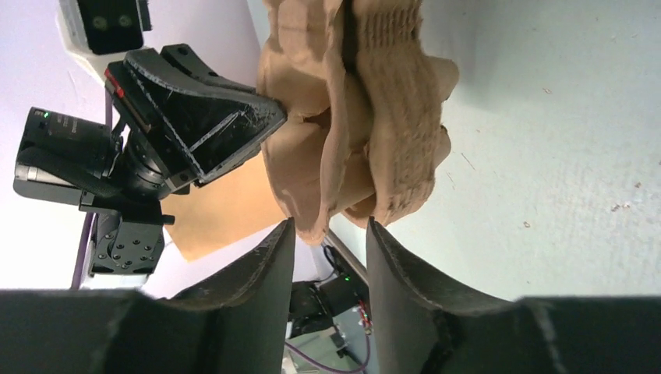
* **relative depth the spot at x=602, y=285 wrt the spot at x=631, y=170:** 1.3in.
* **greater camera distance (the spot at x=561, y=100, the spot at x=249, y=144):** The spot at x=249, y=144.
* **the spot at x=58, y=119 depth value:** 10.2in.
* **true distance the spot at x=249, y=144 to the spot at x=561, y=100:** 6.9in.
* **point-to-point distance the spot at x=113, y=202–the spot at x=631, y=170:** 14.4in.
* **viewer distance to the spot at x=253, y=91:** 8.5in.
